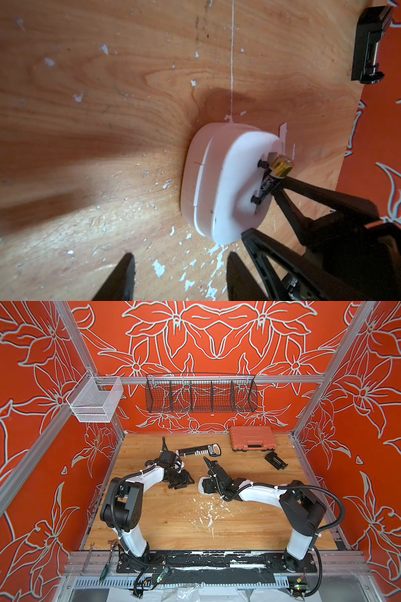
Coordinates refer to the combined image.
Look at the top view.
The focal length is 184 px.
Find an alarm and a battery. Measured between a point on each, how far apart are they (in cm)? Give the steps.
Alarm: pixel (221, 181), depth: about 13.0 cm
Battery: pixel (269, 181), depth: about 15.7 cm
Gap in the image plane: about 4.7 cm
Depth gap = 15.7 - 13.0 = 2.7 cm
Total distance = sqrt(gap in the image plane^2 + depth gap^2) = sqrt(4.7^2 + 2.7^2) = 5.4 cm
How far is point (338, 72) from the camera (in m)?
0.331
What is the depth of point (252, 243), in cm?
15.6
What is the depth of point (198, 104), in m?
0.145
